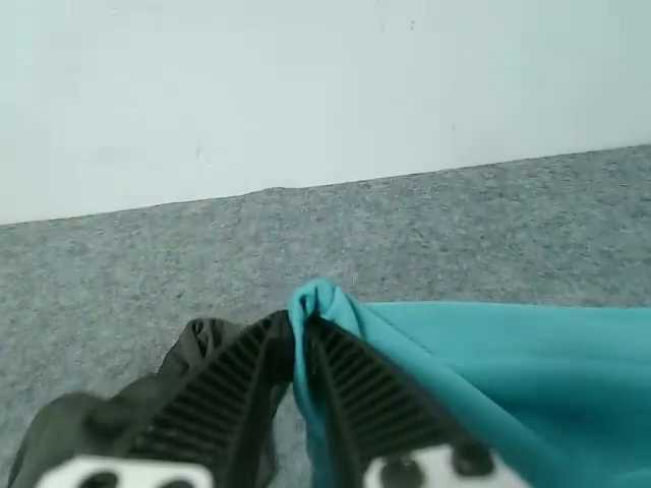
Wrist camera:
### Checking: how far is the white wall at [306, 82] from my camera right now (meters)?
0.37 m

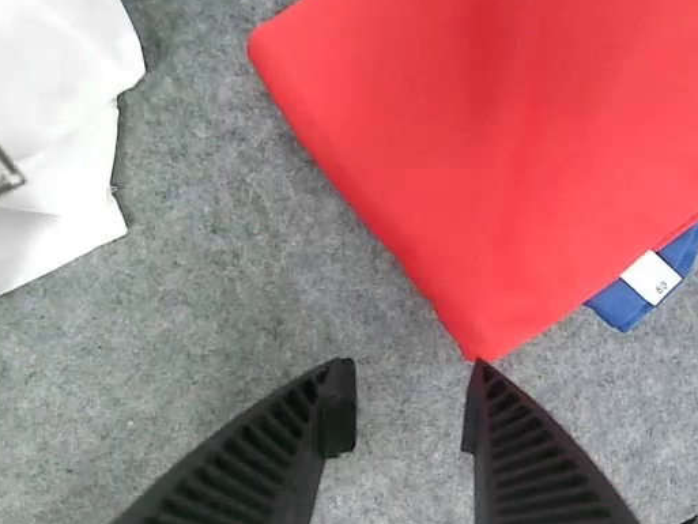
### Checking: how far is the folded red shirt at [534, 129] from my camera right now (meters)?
0.21 m

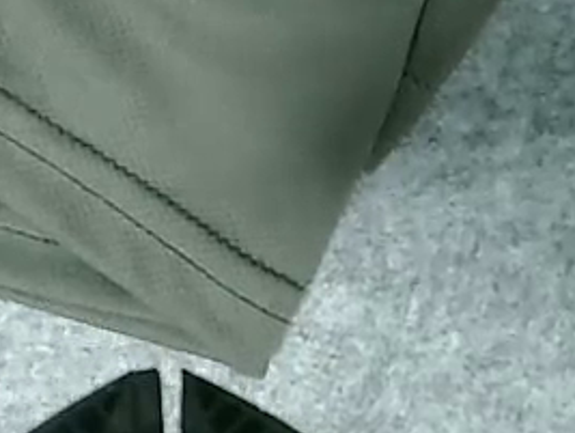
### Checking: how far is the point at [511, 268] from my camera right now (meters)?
0.18 m

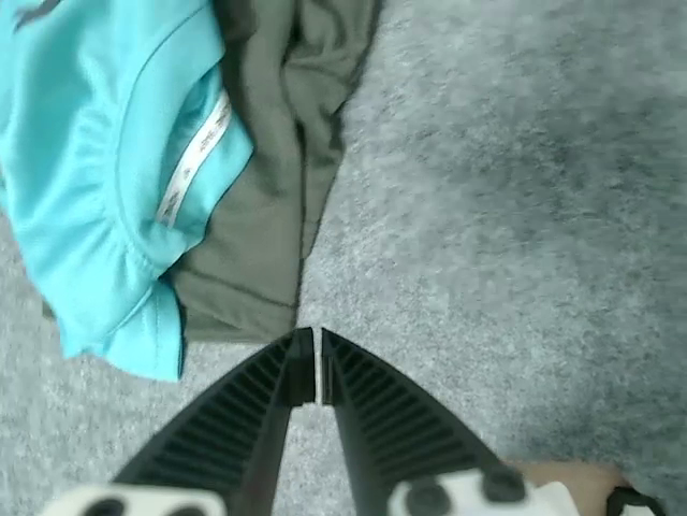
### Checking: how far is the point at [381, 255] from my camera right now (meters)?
0.23 m

